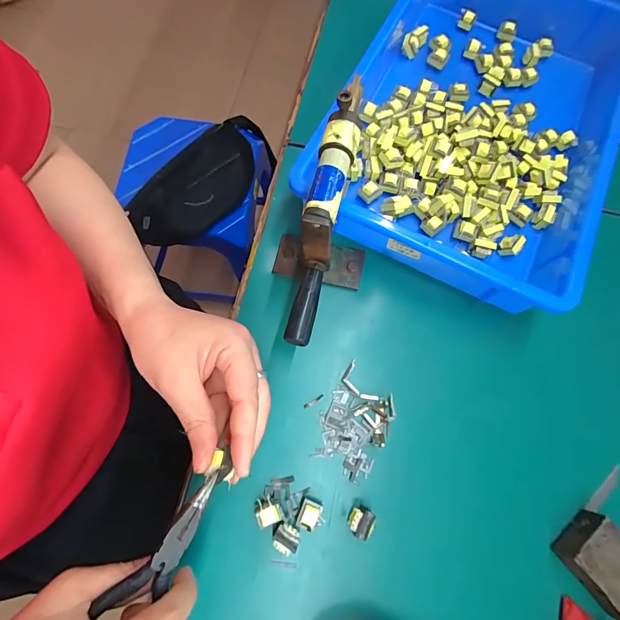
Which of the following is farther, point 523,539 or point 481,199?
point 481,199

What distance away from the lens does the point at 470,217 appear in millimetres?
341

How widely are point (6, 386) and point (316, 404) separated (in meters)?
0.205

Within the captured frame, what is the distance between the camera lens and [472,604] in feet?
0.927

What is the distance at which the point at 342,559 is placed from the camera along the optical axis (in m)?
0.281

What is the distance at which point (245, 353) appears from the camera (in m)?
0.234

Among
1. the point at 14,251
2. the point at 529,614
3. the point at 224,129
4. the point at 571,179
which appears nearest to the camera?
the point at 14,251

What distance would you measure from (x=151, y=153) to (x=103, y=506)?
0.629 metres

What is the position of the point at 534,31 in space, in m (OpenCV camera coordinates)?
(0.273, -0.339, 0.432)

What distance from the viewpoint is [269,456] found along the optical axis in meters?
0.297

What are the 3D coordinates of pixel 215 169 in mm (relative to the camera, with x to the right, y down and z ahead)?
(-171, -257, 657)

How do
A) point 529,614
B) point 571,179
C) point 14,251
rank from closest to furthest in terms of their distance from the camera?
1. point 14,251
2. point 529,614
3. point 571,179

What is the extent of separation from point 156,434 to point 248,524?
0.161 m

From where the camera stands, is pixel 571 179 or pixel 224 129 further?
pixel 224 129

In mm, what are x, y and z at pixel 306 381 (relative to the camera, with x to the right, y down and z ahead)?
(-3, 60, 311)

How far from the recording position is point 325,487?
29.3 centimetres

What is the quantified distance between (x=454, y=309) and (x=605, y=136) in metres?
0.210

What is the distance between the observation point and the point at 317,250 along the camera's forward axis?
9.85 inches

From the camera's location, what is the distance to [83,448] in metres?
0.298

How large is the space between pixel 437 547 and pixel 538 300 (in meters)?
0.207

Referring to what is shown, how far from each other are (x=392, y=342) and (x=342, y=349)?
45mm

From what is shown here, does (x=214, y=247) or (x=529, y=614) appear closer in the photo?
(x=529, y=614)

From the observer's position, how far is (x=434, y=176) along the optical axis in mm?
346
